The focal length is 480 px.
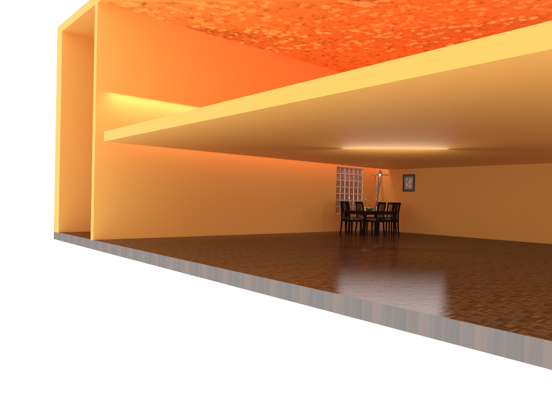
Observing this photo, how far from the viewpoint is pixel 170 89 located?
9.38 meters

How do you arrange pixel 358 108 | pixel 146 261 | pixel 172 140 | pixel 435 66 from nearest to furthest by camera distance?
pixel 435 66, pixel 358 108, pixel 146 261, pixel 172 140

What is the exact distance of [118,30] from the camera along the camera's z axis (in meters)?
8.68

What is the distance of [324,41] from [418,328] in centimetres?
805

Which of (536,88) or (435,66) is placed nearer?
(435,66)

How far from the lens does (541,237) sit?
10.3 m

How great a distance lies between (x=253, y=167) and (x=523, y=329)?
8158 mm

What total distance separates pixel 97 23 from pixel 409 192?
28.0ft

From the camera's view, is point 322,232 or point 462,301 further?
point 322,232

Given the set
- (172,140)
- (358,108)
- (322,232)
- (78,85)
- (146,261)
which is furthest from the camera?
(322,232)

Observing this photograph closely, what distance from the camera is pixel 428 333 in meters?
3.41

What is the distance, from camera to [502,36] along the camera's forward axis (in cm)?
303

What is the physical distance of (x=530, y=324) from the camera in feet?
10.5

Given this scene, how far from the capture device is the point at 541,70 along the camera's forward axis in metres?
3.26

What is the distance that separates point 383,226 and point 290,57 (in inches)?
180

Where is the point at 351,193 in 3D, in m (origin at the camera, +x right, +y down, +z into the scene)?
(2.06, -0.36, 13.00)

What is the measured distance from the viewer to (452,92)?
3961 millimetres

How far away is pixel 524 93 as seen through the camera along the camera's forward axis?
12.9ft

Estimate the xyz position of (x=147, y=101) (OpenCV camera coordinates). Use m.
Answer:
(-2.44, -2.01, 9.08)

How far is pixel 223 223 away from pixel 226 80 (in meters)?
3.08

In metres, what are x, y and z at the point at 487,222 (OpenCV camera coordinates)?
(4.95, 0.36, 11.19)

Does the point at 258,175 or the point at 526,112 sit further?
the point at 258,175

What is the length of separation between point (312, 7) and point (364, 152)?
2.74m
